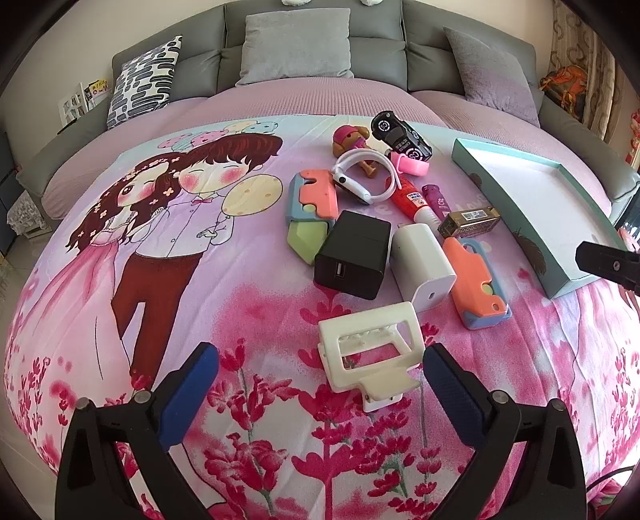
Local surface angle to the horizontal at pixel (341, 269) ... 84°
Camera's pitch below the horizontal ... 50°
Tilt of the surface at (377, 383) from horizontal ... 17°
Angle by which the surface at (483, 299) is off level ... 4°
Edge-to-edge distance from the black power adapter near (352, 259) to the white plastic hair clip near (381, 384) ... 2.0 cm
